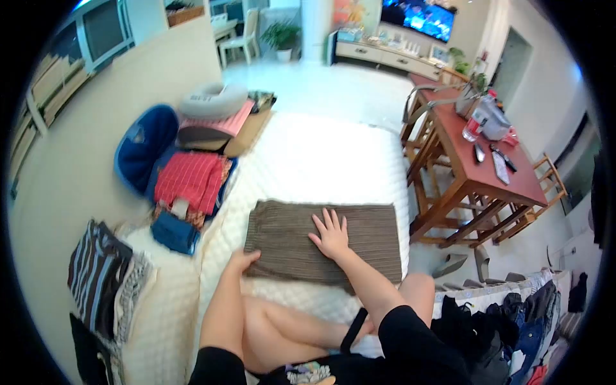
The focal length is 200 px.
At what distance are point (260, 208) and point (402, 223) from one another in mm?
476

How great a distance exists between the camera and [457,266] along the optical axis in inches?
33.49

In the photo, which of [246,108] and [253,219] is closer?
[253,219]

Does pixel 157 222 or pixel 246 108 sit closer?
pixel 157 222

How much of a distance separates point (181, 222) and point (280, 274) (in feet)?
1.138

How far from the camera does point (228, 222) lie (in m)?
0.600

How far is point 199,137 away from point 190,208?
47.5cm

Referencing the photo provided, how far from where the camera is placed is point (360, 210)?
2.023 ft

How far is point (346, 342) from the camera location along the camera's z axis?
0.452 m

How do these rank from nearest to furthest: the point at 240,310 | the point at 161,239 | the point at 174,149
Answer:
1. the point at 240,310
2. the point at 161,239
3. the point at 174,149

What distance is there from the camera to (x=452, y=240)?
0.919m

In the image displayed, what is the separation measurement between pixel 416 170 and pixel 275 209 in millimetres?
709

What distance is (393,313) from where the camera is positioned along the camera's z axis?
31.0cm

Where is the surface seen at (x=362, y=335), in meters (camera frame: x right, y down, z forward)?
(0.158, 0.391, 0.446)

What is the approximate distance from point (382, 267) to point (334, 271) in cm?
15.1

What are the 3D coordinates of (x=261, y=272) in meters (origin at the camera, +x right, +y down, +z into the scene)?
(-0.133, 0.212, 0.529)

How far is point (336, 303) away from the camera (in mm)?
522

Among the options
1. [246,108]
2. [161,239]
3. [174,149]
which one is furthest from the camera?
[246,108]

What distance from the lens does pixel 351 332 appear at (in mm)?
466

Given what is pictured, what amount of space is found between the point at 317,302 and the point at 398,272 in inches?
10.52

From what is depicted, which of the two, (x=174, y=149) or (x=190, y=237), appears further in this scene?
(x=174, y=149)

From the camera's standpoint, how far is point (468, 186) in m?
0.502

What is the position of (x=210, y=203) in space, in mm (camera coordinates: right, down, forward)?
(-293, 14, 550)
